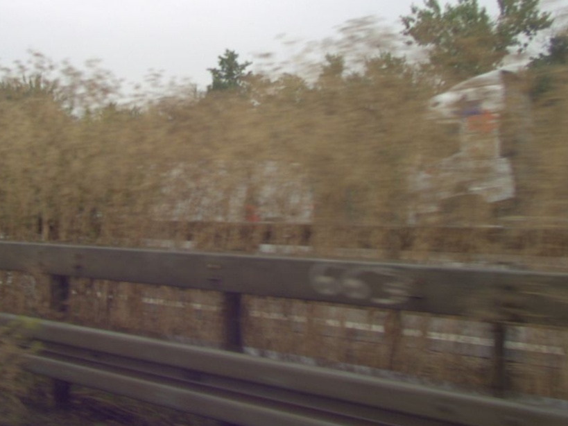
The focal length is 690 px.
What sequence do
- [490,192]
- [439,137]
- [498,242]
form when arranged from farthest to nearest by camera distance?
[439,137], [498,242], [490,192]

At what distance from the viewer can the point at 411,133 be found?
323cm

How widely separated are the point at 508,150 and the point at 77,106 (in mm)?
3072

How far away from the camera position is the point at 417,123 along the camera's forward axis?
10.6 feet

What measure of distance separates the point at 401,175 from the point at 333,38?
1.07m

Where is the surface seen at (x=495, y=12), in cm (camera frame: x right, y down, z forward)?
(105, -100, 373)

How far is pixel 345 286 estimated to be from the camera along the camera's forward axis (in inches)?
119

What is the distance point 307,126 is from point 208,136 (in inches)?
20.8

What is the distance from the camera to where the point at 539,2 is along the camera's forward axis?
11.9 feet

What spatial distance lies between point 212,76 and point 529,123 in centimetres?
3624

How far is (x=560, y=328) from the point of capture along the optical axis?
102 inches

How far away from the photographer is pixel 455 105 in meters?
3.36

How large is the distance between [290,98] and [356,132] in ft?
3.05

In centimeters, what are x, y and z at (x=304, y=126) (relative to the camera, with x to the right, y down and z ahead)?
(10, -45, 376)

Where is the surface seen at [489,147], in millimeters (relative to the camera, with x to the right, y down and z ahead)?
(912, -292, 3355)

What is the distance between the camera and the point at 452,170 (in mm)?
3431

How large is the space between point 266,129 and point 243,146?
0.65ft

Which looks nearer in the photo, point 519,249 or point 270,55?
point 519,249

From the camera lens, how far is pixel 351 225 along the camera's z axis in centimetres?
374

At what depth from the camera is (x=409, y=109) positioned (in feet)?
11.7

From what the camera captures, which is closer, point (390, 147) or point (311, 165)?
point (390, 147)

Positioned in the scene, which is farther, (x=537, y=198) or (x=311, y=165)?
(x=311, y=165)

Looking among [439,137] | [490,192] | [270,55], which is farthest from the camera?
[270,55]
